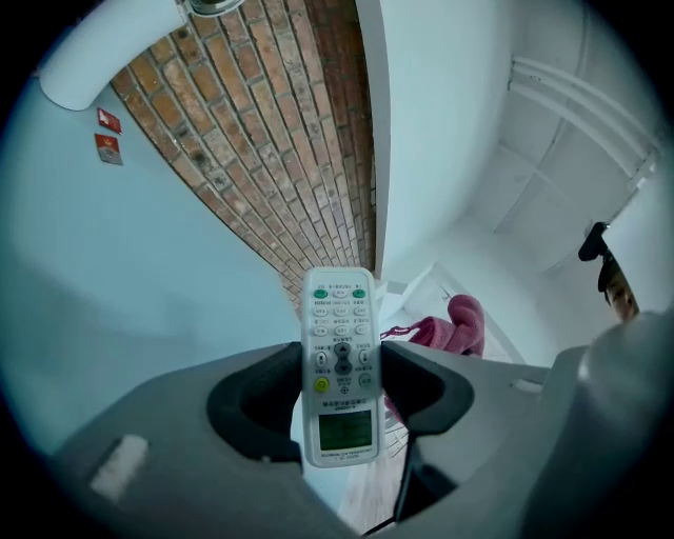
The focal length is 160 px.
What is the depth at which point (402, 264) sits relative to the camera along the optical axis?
167.2cm

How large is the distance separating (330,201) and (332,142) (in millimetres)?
265

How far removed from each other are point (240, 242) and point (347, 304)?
2.054 ft

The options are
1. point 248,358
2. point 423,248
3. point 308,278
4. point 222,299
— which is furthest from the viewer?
point 423,248

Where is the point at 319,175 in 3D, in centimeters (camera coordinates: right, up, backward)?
(-8.4, 35.8, -58.6)

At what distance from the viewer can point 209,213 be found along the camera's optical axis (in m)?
0.413

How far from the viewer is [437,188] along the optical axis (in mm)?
958

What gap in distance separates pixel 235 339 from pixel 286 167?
540 mm

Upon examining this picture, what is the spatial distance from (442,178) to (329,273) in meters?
1.219

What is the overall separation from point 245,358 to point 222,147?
549mm

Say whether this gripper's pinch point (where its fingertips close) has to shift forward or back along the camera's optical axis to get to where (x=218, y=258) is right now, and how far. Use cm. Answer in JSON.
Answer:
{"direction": "forward", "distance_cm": 24.8}

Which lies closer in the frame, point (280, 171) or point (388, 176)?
point (280, 171)

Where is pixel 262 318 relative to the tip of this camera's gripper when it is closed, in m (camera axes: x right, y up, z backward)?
(-0.226, -0.100, -0.297)

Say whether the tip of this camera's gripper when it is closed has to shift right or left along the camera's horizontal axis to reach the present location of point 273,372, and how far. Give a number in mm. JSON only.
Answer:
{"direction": "left", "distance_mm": 37}

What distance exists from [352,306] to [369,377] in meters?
0.042

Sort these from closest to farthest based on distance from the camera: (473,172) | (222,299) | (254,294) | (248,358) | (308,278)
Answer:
(248,358) < (308,278) < (222,299) < (254,294) < (473,172)

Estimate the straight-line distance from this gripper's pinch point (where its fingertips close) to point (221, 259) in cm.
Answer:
42.4

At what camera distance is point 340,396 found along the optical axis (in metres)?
0.073

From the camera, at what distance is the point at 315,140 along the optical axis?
47.1 cm

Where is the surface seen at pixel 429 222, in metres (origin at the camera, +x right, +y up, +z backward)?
(0.817, 0.383, -1.326)

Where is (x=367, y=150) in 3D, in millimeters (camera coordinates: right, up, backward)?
(117, 502, -604)

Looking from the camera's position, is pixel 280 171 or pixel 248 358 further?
pixel 280 171

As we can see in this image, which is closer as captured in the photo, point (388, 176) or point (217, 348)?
point (217, 348)

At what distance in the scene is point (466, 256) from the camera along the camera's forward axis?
1.661 meters

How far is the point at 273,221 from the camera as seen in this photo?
620 mm

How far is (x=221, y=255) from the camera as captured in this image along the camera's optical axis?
0.382m

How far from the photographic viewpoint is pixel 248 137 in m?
0.351
